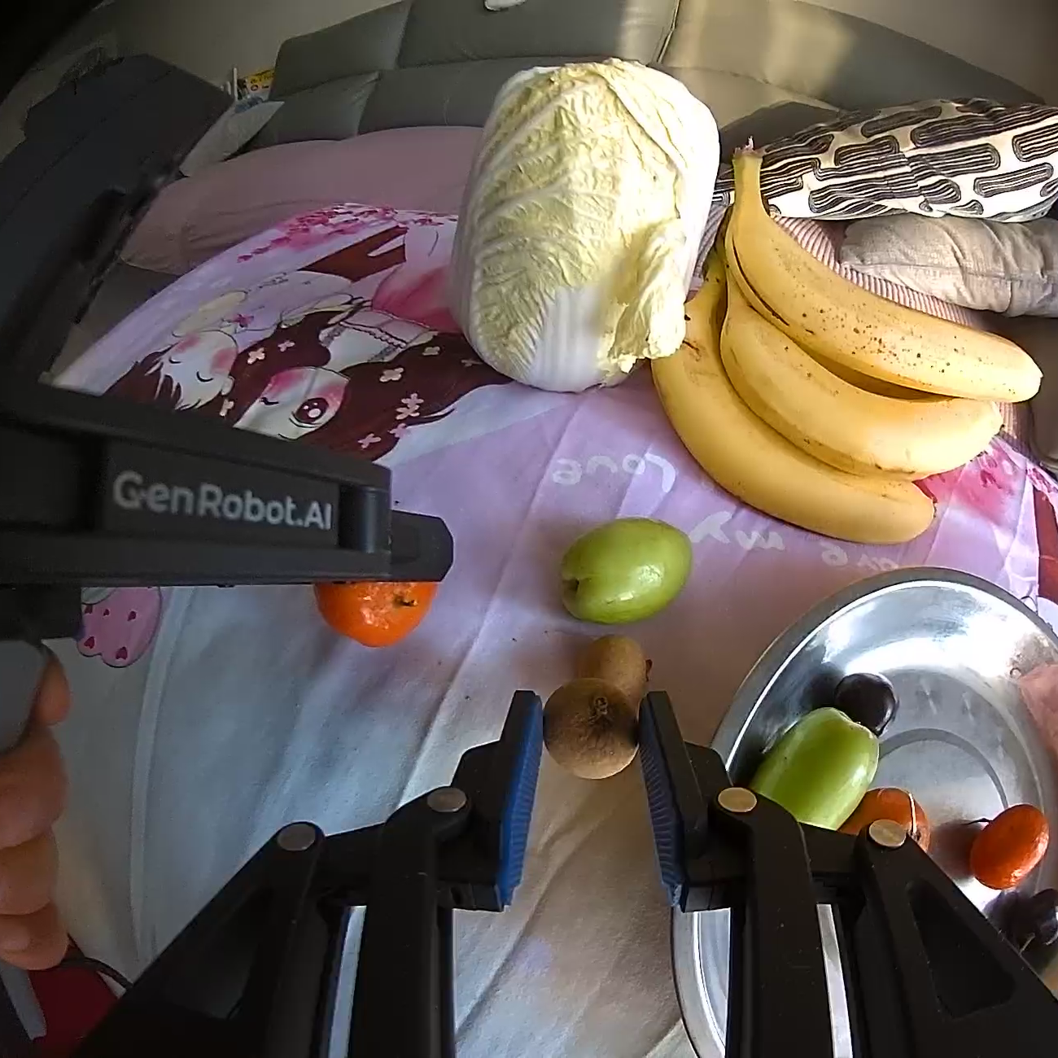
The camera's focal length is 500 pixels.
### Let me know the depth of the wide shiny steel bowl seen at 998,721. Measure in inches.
Around 7 in.

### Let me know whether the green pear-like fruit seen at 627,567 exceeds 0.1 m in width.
no

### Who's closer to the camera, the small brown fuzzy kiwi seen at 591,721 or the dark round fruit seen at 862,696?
The small brown fuzzy kiwi sits closer.

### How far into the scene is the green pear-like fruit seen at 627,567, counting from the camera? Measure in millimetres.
About 163 mm from the camera.

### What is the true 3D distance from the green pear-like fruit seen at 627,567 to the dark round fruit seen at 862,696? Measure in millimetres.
About 99 mm.

